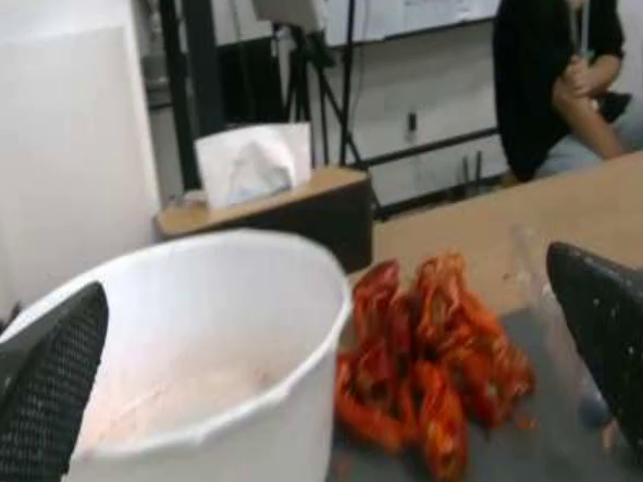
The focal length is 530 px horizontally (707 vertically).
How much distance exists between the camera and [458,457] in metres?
0.328

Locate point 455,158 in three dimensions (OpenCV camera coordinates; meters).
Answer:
(0.744, -0.350, 3.072)

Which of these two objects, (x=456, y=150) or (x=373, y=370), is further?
(x=456, y=150)

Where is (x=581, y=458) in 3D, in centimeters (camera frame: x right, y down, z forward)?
(16.0, 10.1, 34.3)

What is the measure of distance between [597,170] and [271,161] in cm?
50.0

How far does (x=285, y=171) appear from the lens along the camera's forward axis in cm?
58.9

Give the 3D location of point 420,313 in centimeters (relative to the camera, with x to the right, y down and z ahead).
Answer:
(7.7, 4.4, 43.3)

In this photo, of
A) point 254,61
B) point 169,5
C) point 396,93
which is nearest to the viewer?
point 169,5

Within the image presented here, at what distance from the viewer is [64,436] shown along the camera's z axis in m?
0.097

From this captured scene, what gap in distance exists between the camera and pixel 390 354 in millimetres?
408

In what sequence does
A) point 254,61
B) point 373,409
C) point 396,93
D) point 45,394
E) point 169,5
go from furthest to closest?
1. point 396,93
2. point 254,61
3. point 169,5
4. point 373,409
5. point 45,394

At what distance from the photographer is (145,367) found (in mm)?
404

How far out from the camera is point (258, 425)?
0.814 ft

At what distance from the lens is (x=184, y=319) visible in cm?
41.9

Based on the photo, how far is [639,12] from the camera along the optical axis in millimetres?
3075

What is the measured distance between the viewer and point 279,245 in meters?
0.408

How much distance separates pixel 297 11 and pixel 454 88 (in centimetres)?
200.4

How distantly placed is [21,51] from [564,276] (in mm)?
500

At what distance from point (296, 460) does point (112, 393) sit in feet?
0.575

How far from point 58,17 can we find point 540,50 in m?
1.624

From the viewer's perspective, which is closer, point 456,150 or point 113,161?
point 113,161

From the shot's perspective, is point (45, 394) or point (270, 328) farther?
point (270, 328)

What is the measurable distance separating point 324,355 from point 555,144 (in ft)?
5.760
